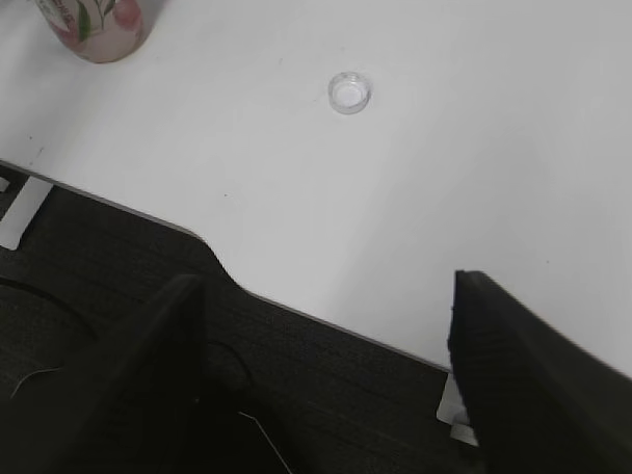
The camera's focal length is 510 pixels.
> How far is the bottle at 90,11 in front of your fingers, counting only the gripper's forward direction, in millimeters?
273 millimeters more.
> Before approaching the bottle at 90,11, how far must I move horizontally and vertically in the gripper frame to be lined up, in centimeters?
Shift 15.5 centimeters to the left and 4.9 centimeters up.
